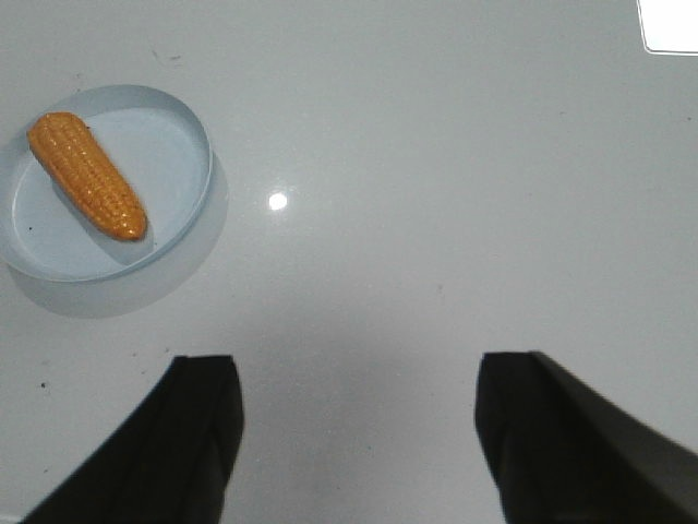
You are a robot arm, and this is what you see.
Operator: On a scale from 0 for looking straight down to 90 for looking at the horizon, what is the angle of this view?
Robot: ~24 deg
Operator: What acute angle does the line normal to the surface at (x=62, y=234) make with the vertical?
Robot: ~1 deg
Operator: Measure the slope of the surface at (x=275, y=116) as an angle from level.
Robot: ~0 deg
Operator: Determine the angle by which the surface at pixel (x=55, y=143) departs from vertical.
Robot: ~84 deg
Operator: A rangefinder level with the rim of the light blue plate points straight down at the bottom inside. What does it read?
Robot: ~1.4 centimeters
